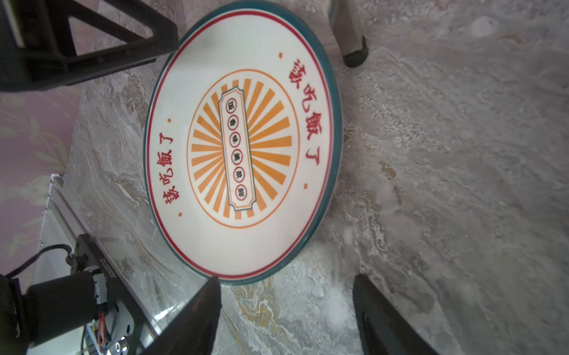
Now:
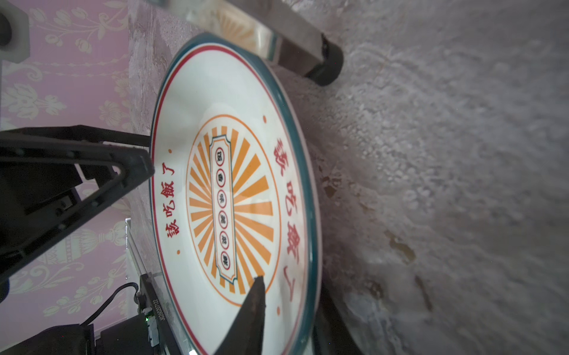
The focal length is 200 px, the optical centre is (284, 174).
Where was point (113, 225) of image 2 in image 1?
[33, 179]
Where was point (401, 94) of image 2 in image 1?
[401, 81]
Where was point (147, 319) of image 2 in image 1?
[93, 276]
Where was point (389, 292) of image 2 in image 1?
[376, 198]
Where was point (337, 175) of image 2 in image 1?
[351, 127]
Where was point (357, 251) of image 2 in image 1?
[359, 176]
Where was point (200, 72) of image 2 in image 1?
[246, 29]
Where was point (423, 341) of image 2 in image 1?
[393, 223]
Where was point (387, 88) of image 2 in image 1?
[393, 76]
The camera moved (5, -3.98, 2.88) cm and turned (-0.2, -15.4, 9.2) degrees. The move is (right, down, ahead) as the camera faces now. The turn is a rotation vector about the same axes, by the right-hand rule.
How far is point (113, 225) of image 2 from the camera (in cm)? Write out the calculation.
Match in image 1: (33, 179)
Lens distortion: small
With the camera's turn undone = (33, 179) rotated by (0.2, 15.4, -9.2) degrees = (141, 204)
Shift in x = 141 − 113 = 28 px
Pixels from centre = 141 − 284 = -143 px
Depth = (focal length × move right − pixels from centre × move ahead) / shift = (200 × 5 − (-143) × 2.88) / 28 = (1000 − (-411.84)) / 28 = 1411.84 / 28 = 50.4 cm
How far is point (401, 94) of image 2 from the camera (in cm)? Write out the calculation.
Match in image 1: (401, 81)
Lens distortion: small, but non-square pixels can throw off triangulation
Depth ≈ 7.0 cm
